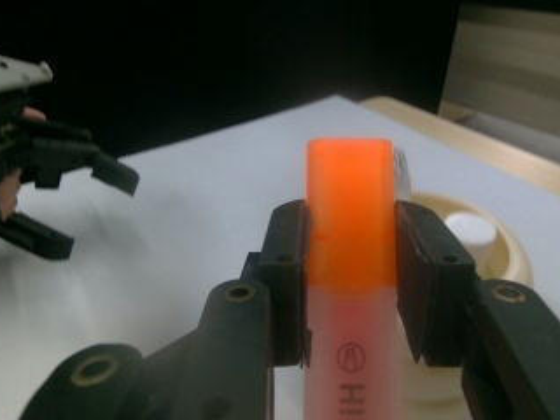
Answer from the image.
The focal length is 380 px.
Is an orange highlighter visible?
Yes
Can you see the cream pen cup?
Yes
